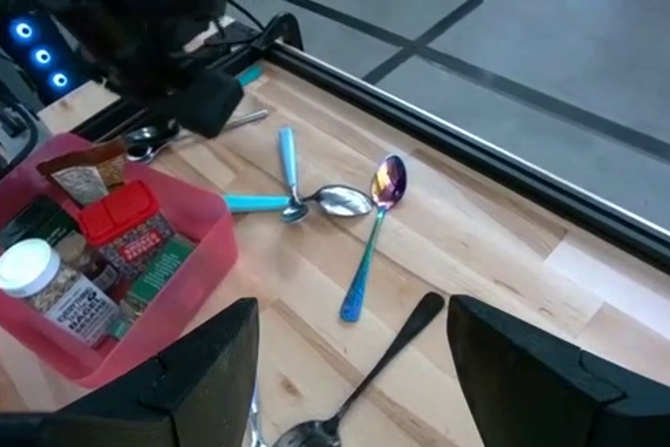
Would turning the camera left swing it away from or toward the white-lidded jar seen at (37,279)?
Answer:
toward
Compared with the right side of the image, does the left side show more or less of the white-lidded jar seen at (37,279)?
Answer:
more
